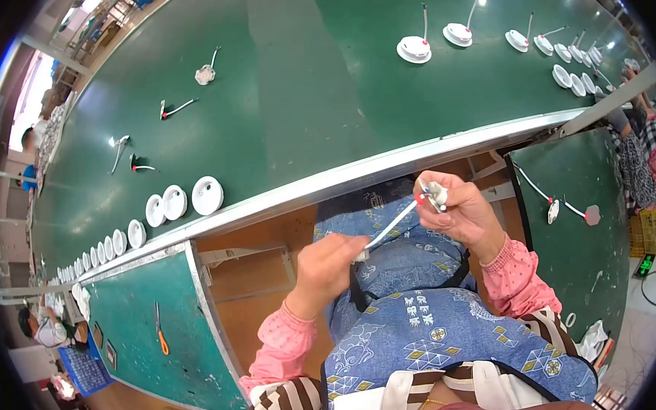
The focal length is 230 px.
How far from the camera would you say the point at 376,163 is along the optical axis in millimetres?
368

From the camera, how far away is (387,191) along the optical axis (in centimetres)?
65.6

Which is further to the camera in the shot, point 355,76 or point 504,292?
point 355,76

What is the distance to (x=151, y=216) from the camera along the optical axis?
1.409 feet

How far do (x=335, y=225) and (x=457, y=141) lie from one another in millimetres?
347

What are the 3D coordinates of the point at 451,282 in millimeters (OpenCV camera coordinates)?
(226, 141, 365)

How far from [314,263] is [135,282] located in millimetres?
592

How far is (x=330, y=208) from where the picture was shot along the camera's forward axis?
0.609 metres

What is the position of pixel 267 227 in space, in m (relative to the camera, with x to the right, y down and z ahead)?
(-0.322, 0.120, 1.197)

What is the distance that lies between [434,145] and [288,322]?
36.6 centimetres

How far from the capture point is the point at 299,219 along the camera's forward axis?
3.680 ft

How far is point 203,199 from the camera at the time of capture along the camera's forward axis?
1.357 ft

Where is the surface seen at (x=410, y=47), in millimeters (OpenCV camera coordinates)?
(163, -318, 365)

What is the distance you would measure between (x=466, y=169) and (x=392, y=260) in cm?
80.1

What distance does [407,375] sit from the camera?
0.175 metres

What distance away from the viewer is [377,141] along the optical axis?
0.380 metres

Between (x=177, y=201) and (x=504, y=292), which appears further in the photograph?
(x=177, y=201)

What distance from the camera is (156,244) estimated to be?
44.0 cm

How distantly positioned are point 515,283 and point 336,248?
0.278 m

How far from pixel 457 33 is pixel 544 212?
0.433 meters
